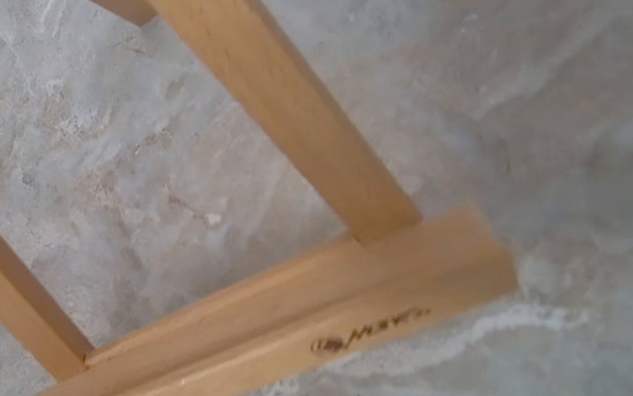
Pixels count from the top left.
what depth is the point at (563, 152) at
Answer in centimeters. It's roughly 24.5 cm from the lens.
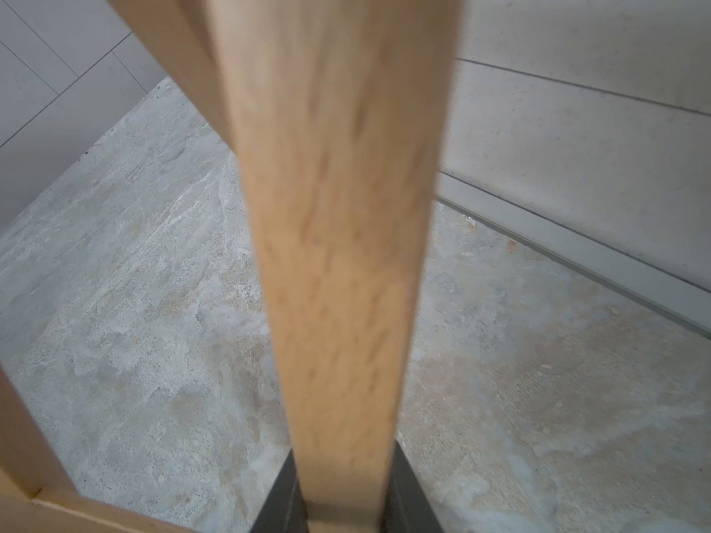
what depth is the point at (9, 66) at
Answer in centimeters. It's roughly 42.2 cm from the lens.
